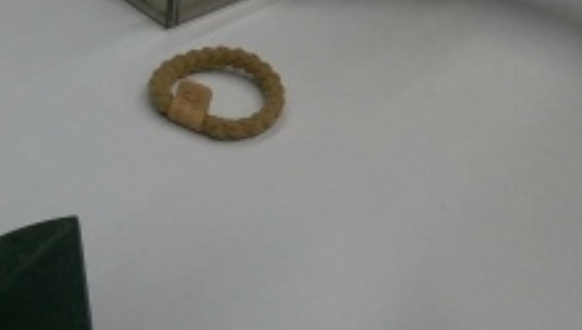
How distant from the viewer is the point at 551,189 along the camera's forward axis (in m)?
0.251

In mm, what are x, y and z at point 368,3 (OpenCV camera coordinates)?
(47, -97, 348)

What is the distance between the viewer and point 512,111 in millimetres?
292

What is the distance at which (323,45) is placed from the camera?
0.998 feet

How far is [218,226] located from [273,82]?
0.081 m

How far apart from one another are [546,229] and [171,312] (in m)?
0.156

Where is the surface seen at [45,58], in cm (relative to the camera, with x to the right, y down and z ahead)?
(-10.5, -4.6, 25.3)

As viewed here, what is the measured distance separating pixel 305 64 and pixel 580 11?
0.236 m

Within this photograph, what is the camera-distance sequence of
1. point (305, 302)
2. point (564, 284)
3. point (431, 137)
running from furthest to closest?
point (431, 137)
point (564, 284)
point (305, 302)

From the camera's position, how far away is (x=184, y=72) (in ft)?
0.840

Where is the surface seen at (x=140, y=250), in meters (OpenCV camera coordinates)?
(-0.049, 0.028, 0.189)

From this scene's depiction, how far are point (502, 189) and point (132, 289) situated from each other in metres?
0.159

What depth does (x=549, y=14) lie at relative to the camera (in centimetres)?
38.8

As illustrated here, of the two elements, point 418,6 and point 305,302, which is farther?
point 418,6

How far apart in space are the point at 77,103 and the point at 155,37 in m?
0.062

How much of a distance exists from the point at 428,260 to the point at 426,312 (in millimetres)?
24

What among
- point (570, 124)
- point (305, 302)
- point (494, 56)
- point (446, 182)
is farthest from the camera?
point (494, 56)

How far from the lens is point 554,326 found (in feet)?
0.640

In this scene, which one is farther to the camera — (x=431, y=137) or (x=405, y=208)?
(x=431, y=137)

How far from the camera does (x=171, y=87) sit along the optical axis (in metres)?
0.251

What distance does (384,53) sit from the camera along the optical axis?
31.0 cm

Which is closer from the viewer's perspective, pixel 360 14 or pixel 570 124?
pixel 570 124

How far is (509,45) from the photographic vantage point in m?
0.344
